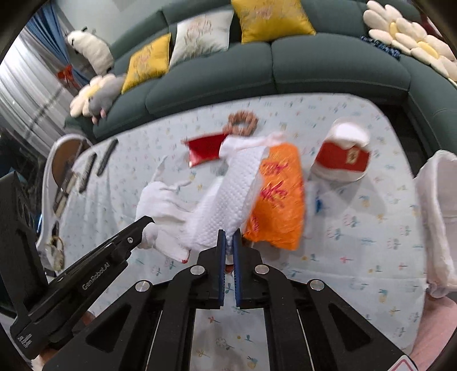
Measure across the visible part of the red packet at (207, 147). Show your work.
Real size ≈ 4.7 cm
Edge pixels: (204, 136), (211, 160)
Apparent size = √((211 - 204)² + (160 - 136)²) = 25 px
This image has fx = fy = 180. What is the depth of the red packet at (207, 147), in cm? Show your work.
Distance from the camera = focal length × real size / apparent size = 180 × 4.7 / 25 = 33.8 cm
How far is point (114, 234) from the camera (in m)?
0.32
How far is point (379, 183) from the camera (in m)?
0.20
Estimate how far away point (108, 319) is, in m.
0.04
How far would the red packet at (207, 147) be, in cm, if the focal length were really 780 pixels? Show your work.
Distance from the camera = focal length × real size / apparent size = 780 × 4.7 / 25 = 146.6 cm
